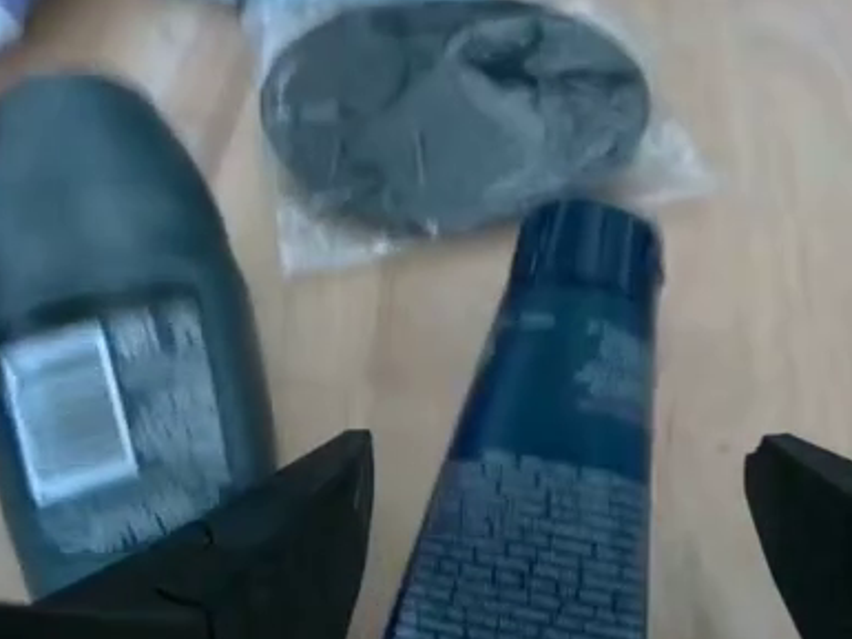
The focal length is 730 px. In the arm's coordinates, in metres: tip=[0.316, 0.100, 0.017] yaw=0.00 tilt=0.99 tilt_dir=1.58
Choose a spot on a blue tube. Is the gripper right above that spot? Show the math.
Blue tube: at (538, 485)
Spot straight below the gripper: (558, 468)
Offset right in the picture ≈ -0.003 m
Offset up in the picture ≈ -0.003 m
Picture right, in the arm's axes = (cos(yaw), sin(yaw)) = (cos(0.00), sin(0.00)) = (1.000, 0.000)
Picture up, in the arm's axes = (-sin(yaw), cos(yaw)) = (0.000, 1.000)
Move = offset right × picture right + offset up × picture up = -0.003 × (1.000, 0.000) + (-0.003) × (0.000, 1.000) = (-0.003, -0.003) m
Target = tip + move = (0.316, 0.100) + (-0.003, -0.003) = (0.313, 0.097) m
Distance to move = √((-0.003)² + (-0.003)²) = 0.004 m
Lined up (within 0.02 m)? 0.004 < 0.02, so yes
